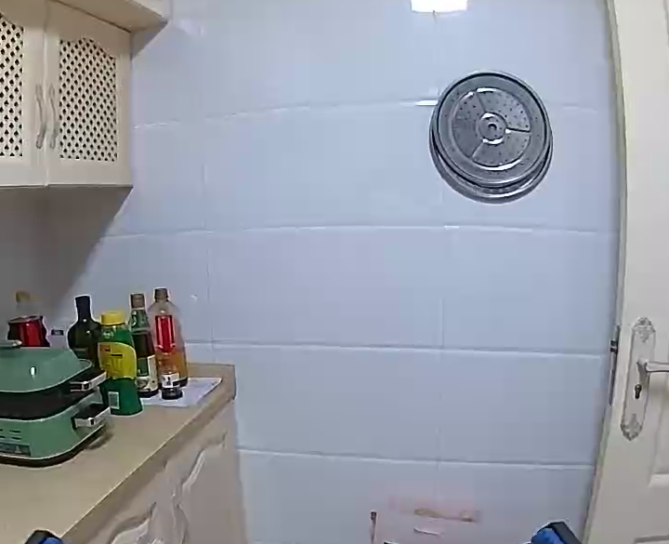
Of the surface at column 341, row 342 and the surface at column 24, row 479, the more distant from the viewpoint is the surface at column 341, row 342.
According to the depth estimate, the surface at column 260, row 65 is 1.4m from the camera.
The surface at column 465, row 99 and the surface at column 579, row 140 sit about 0.3m from each other.
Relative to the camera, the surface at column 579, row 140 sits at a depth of 1.3m.
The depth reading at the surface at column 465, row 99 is 1.3m.
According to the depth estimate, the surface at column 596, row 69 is 1.2m from the camera.
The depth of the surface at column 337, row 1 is 1.3m.
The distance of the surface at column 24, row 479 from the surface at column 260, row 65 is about 1.1m.
